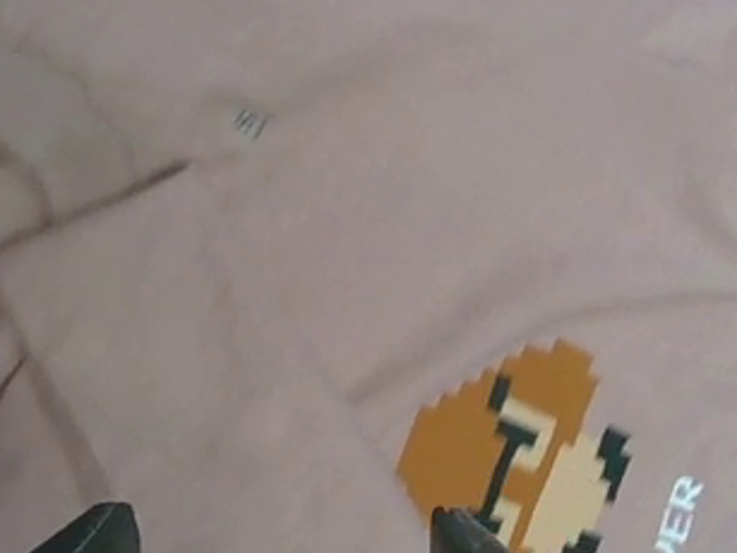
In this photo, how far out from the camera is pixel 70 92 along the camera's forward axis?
234mm

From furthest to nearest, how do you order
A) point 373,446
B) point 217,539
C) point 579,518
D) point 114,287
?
point 579,518 > point 373,446 > point 217,539 > point 114,287

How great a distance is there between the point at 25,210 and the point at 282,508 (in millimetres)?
116

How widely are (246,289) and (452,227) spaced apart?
77mm

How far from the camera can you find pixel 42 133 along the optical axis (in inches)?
9.07

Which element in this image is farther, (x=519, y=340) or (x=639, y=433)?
(x=639, y=433)

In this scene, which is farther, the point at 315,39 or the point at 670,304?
the point at 670,304

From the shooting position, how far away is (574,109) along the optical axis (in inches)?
13.12

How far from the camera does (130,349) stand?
24.8 cm

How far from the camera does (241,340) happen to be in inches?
10.51

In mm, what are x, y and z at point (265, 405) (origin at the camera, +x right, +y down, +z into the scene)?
(-30, 38, 274)

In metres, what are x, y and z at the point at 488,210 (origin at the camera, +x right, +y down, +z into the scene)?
(0.040, -0.021, 0.316)

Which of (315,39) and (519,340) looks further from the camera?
(519,340)

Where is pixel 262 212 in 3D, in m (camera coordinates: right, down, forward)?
(-0.030, -0.018, 0.268)

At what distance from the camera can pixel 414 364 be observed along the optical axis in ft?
1.00

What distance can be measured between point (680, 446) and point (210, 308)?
0.23m

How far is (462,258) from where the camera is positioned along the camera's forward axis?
31.1 cm

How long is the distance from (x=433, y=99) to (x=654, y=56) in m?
0.10

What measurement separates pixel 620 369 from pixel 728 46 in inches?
5.18

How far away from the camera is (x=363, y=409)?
0.964ft

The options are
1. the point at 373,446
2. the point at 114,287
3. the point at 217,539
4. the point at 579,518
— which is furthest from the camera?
the point at 579,518

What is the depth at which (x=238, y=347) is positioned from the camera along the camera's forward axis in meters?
0.27

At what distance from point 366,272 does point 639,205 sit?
124 mm
